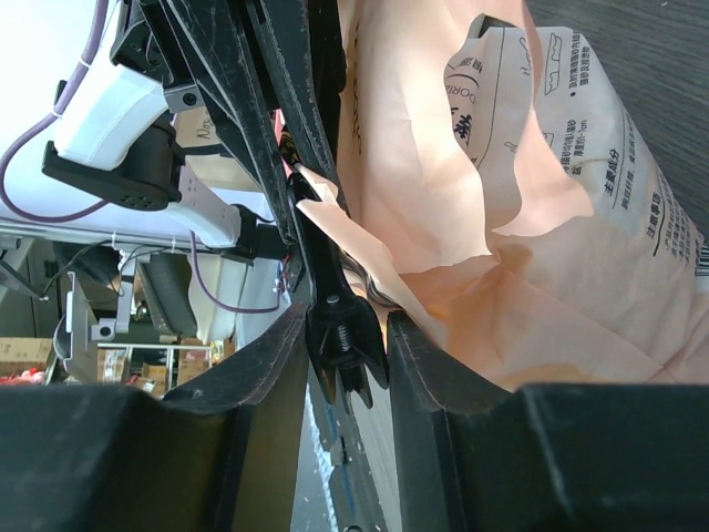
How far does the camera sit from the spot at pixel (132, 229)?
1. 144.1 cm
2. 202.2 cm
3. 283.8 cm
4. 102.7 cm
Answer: 4
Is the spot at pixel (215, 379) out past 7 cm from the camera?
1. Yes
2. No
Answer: 1
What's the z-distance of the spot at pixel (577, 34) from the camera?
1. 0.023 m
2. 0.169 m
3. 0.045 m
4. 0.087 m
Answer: 2
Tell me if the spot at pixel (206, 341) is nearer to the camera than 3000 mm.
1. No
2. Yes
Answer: 2
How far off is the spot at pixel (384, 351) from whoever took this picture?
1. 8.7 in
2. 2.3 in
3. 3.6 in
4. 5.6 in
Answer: 4
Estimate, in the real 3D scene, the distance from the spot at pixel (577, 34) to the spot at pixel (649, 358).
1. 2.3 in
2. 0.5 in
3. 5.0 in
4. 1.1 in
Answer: 3
